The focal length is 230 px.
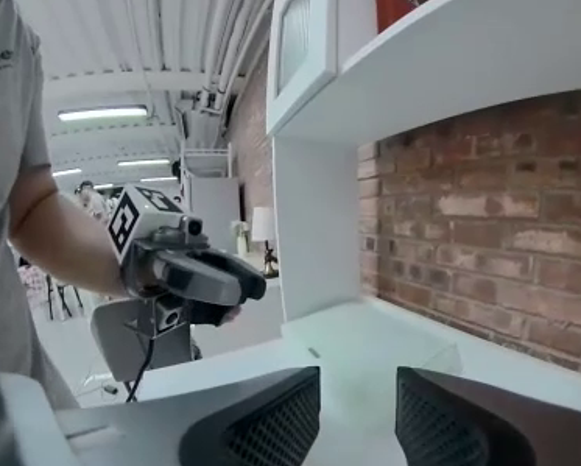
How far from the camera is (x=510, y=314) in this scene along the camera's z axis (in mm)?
302

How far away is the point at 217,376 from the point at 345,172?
23.13 inches

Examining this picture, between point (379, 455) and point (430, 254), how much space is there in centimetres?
44.0

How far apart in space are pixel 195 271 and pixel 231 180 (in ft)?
8.192

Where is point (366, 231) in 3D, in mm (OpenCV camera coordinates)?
(244, -7, 731)

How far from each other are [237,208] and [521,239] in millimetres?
2530

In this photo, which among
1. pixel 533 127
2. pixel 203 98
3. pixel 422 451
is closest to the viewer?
pixel 422 451

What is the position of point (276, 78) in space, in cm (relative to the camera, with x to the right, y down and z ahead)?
(-4.7, -34.5, 49.8)

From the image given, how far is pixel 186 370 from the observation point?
0.496 m

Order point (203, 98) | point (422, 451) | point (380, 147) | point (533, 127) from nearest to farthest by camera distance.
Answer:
1. point (422, 451)
2. point (533, 127)
3. point (380, 147)
4. point (203, 98)

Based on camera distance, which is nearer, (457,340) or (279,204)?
(457,340)

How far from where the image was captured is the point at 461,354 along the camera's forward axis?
0.331 metres

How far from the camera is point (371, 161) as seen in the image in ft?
2.227

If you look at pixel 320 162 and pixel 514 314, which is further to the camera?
pixel 320 162

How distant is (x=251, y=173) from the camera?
2231mm

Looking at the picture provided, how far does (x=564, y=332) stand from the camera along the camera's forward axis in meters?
0.198

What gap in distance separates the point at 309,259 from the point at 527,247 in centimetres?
49.2

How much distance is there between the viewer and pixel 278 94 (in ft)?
1.631

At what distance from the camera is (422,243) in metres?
0.514

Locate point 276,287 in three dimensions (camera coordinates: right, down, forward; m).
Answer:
(-0.077, 0.274, 1.194)

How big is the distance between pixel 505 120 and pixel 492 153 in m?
0.069

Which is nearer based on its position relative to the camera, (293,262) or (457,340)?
(457,340)

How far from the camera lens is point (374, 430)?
0.264 meters
